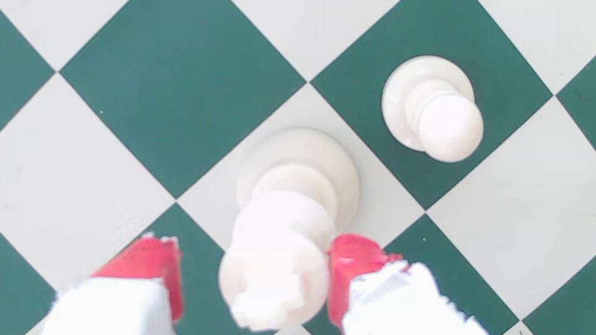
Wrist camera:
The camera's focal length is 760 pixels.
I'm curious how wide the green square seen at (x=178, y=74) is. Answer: I'd put it at 3.7 centimeters.
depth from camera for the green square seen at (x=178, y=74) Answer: About 15.4 centimeters from the camera.
